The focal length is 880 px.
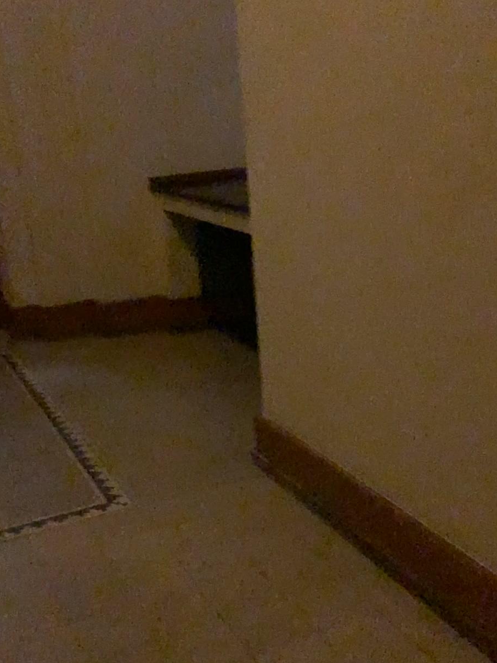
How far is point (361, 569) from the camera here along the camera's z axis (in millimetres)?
2722

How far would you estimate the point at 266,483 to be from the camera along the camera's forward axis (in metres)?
3.33

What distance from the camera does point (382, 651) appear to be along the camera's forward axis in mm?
2302

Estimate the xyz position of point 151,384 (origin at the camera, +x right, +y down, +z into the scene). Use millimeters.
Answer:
(-496, 272, 4479)

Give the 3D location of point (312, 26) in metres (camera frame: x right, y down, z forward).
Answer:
(0.19, -0.91, 2.64)

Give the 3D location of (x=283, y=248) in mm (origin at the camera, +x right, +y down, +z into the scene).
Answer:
(122, -291, 3095)

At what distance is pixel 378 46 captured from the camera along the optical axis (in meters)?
2.35

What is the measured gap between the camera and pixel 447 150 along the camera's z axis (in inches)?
84.8

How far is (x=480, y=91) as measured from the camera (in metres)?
2.01

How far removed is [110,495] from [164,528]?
1.17 feet

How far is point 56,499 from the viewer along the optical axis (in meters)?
3.30

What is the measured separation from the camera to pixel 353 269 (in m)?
2.66

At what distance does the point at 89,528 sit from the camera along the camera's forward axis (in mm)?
3063

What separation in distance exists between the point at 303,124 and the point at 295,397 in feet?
3.27

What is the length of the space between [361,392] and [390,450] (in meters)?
0.21
